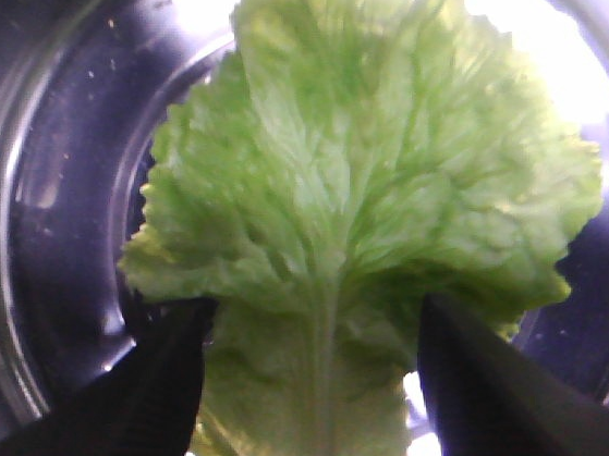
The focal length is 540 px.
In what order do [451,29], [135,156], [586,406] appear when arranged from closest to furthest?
[586,406], [451,29], [135,156]

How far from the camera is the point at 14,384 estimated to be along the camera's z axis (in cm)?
14.4

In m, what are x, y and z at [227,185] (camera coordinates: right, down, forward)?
(-0.018, -0.010, 0.127)

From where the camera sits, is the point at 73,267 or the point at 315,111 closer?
the point at 315,111

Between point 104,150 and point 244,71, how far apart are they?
0.061 metres

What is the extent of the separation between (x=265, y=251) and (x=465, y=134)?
5.6 cm

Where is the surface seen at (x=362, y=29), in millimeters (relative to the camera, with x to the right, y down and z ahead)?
(12, -41, 110)

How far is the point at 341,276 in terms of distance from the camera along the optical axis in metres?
0.125

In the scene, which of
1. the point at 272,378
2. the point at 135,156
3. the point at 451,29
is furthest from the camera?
the point at 135,156

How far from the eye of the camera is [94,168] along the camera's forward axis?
0.499 ft

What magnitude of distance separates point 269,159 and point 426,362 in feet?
0.181

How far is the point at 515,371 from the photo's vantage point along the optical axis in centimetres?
8.8

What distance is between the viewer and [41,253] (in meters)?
0.152

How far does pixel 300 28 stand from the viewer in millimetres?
111

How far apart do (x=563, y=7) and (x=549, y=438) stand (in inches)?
4.10

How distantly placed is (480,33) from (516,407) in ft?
0.258

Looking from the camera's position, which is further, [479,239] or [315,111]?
[479,239]

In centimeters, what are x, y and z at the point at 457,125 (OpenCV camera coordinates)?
(3.5, -2.3, 12.2)

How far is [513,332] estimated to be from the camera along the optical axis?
139 millimetres

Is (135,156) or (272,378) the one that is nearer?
(272,378)

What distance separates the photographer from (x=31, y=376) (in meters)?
0.145

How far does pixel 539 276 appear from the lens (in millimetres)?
138

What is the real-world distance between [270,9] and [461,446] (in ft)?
0.304
